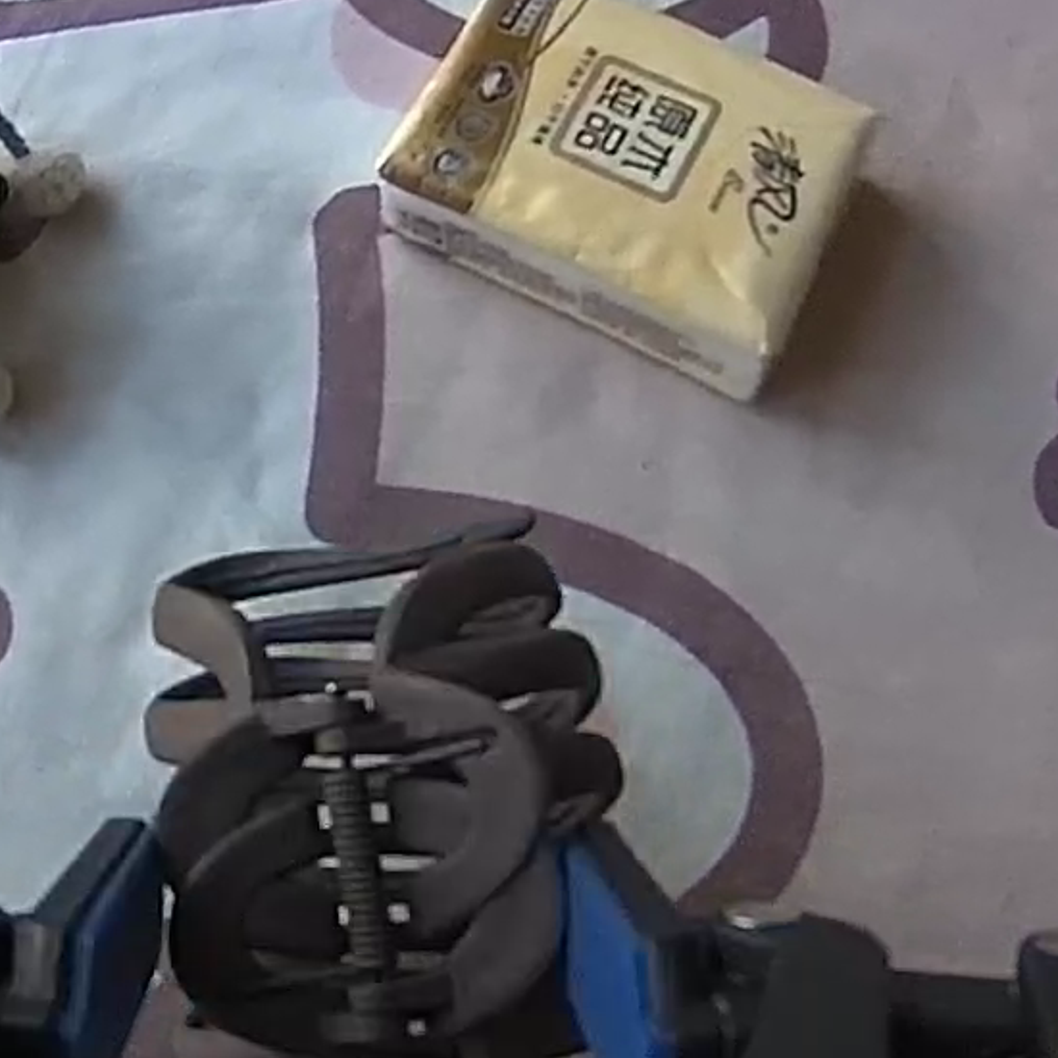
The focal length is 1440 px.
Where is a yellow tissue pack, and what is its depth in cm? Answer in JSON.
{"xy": [645, 177], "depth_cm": 23.2}
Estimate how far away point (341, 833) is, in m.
0.131
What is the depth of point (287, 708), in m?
0.139
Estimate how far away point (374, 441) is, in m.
0.253
